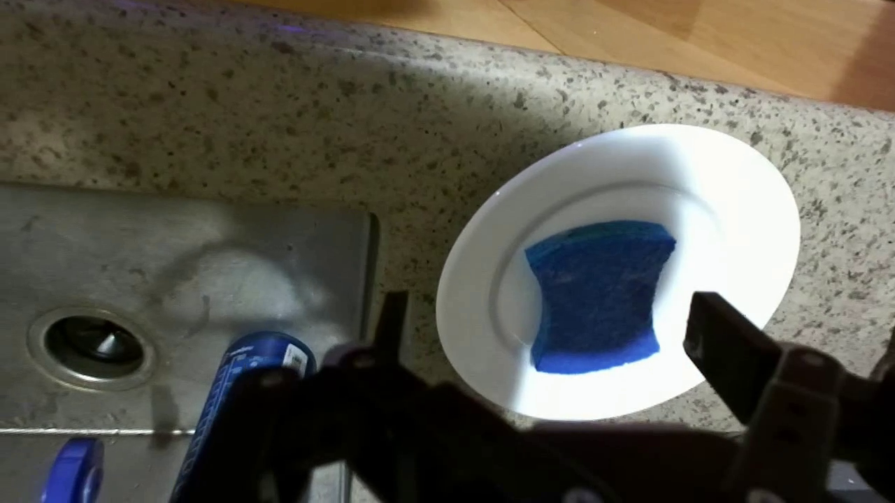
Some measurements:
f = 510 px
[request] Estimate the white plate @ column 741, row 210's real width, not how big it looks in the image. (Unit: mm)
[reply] 221 mm
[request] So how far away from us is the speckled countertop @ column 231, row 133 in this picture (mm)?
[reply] Looks like 243 mm.
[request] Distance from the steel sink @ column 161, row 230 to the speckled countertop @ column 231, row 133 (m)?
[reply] I get 0.249 m.
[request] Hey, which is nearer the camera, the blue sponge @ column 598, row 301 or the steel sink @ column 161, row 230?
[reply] The closer one is the blue sponge.
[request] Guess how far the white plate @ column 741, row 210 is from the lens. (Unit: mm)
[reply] It's 299 mm away.
